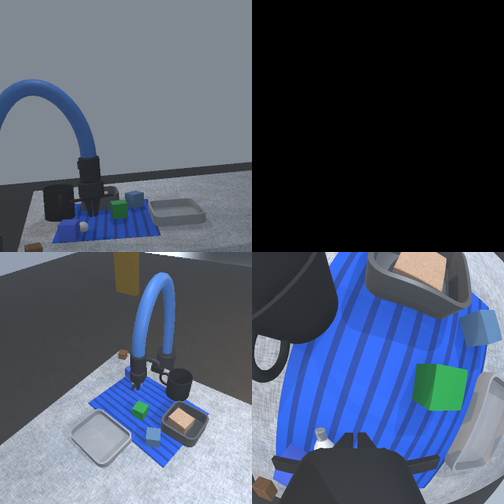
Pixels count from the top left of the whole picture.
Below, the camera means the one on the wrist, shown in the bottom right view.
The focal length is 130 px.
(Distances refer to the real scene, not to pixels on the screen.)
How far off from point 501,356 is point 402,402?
22.0cm

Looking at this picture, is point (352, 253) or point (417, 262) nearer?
point (417, 262)

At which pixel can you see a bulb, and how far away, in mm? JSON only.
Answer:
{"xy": [322, 439], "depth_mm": 121}

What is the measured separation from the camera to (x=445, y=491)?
0.635ft

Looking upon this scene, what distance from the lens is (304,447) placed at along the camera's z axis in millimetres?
136

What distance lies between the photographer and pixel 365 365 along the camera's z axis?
0.138 meters

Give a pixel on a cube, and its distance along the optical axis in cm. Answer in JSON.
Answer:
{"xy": [480, 328], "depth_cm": 12.0}

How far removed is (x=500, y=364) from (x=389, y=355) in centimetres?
22.4

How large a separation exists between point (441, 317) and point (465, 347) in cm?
5.8

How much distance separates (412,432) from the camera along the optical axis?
0.511 feet

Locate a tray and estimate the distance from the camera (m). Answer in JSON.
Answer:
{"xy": [418, 291], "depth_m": 0.101}

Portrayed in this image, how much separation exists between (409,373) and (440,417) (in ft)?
0.252

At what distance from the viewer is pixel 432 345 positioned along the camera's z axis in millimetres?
148

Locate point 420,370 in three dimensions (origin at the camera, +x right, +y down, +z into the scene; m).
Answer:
(0.045, -0.007, 0.135)

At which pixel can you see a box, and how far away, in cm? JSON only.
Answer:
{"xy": [422, 268], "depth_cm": 9.8}

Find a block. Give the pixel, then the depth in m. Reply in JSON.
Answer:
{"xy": [439, 387], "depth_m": 0.109}

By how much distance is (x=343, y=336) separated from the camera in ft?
0.430

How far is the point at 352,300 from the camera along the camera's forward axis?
12.8 cm

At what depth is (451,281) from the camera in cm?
13.3

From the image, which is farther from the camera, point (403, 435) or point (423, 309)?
point (403, 435)

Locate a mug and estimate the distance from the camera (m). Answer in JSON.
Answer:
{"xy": [286, 311], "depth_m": 0.054}

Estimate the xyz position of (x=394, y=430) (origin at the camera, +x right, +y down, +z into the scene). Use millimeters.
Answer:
(21, 63, 151)
